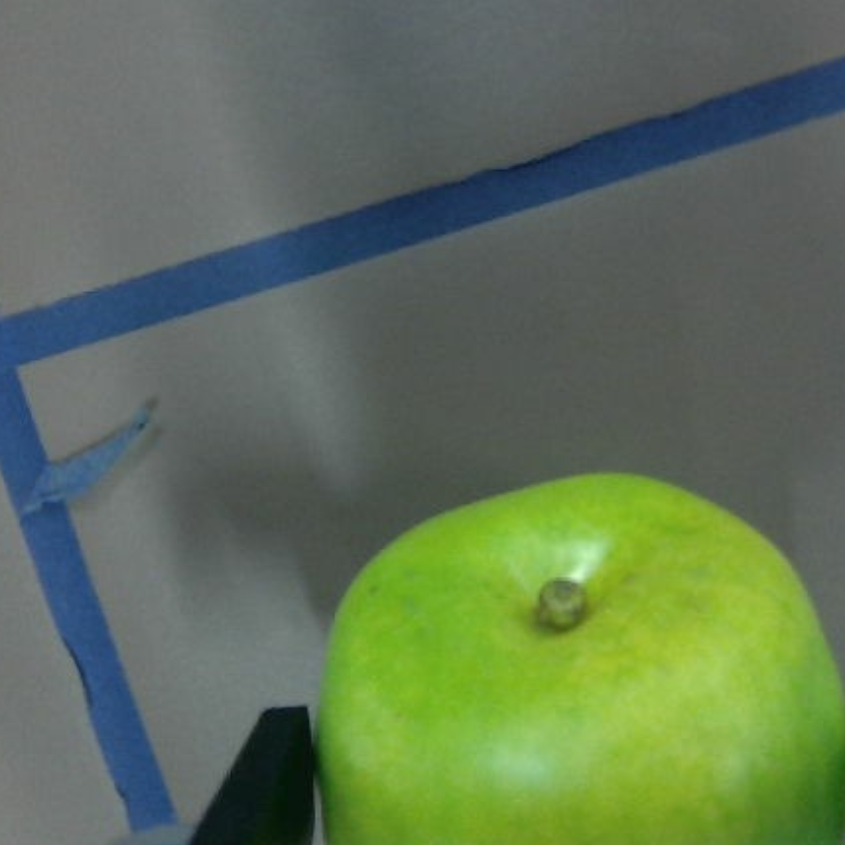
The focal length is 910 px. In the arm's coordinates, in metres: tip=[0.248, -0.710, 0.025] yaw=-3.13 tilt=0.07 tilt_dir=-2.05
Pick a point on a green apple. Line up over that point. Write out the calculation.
Green apple: at (580, 672)
Spot straight below the gripper: (572, 672)
Offset right in the picture ≈ -0.004 m
Offset up in the picture ≈ 0.023 m
Picture right, in the arm's axes = (cos(yaw), sin(yaw)) = (cos(-3.13), sin(-3.13)) = (-1.000, -0.012)
Picture up, in the arm's axes = (-sin(yaw), cos(yaw)) = (0.012, -1.000)
Move = offset right × picture right + offset up × picture up = -0.004 × (-1.000, -0.012) + 0.023 × (0.012, -1.000) = (0.004, -0.023) m
New position = tip + move = (0.248, -0.710) + (0.004, -0.023) = (0.252, -0.733) m
Length of the move = √(0.004² + (-0.023)²) = 0.023 m
Already lined up (within 0.02 m)? 0.023 ≥ 0.02, so no
